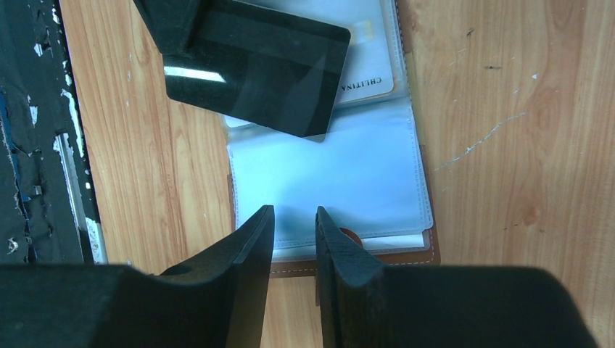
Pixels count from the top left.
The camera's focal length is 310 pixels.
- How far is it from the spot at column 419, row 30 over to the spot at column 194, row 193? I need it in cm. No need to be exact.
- In the real scene, the spot at column 419, row 30 and the spot at column 194, row 193 are separated by 15cm, point to point.
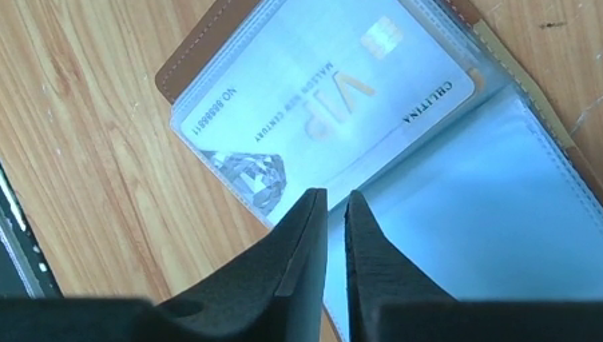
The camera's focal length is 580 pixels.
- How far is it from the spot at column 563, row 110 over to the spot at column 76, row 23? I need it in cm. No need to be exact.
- In the real scene, the spot at column 563, row 110 and the spot at column 76, row 23 are separated by 17cm, point to point.
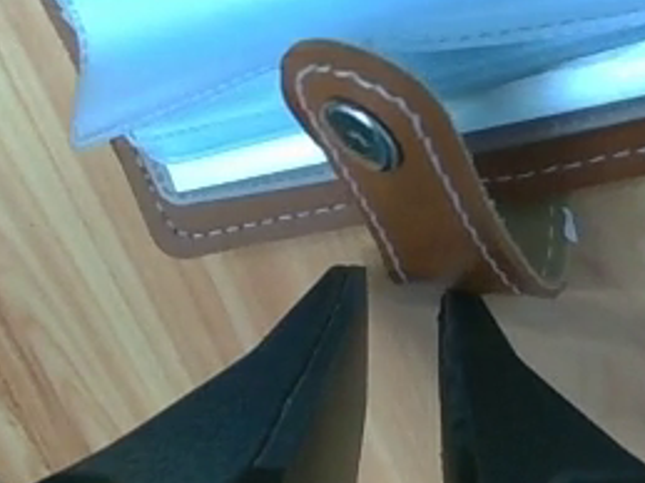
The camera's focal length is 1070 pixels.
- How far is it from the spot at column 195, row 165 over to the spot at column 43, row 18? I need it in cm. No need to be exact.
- In the real scene, the spot at column 195, row 165 and the spot at column 43, row 18 are separated by 3cm, point to point.
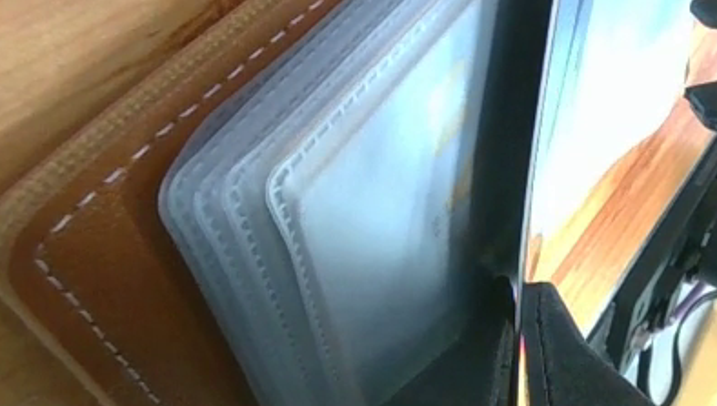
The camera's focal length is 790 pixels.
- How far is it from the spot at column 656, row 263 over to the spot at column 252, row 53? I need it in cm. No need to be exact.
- In the real scene, the spot at column 656, row 263 and the spot at column 252, row 53 are separated by 29cm, point to point.
